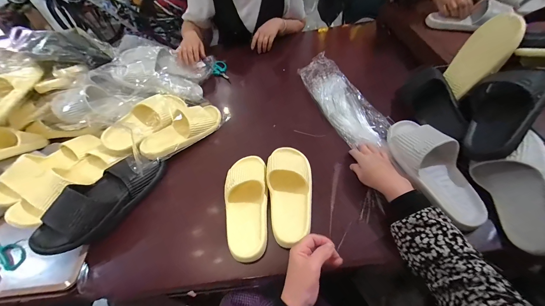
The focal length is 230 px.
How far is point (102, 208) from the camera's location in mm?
529

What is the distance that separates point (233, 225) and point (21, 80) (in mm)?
732

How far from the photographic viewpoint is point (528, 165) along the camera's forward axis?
42.3 cm

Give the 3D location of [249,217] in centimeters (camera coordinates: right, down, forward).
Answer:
(-5.0, 14.3, 51.4)

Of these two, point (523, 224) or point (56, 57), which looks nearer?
point (523, 224)

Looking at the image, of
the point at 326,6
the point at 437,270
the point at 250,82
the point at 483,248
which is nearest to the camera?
the point at 437,270

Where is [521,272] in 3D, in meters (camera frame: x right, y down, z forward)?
(0.553, 0.264, 0.514)

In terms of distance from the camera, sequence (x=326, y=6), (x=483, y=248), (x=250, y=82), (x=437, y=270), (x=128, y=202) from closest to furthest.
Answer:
(x=437, y=270) → (x=483, y=248) → (x=128, y=202) → (x=250, y=82) → (x=326, y=6)

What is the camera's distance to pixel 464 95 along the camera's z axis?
0.56 meters

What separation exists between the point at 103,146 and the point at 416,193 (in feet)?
2.51

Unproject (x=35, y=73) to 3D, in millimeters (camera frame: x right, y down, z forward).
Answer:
(-722, -244, 707)

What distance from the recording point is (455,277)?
365 mm

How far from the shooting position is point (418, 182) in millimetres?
487

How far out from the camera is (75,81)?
2.299ft

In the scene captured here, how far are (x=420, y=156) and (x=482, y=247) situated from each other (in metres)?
0.21

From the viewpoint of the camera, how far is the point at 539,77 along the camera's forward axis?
0.49 meters

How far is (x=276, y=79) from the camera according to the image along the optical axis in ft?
3.51

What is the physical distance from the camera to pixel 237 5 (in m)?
0.93

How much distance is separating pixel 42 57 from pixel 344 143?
899 mm

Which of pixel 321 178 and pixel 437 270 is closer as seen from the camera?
pixel 437 270

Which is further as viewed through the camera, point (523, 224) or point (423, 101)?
point (423, 101)

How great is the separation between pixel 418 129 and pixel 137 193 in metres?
0.70

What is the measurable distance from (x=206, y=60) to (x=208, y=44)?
22.9 cm
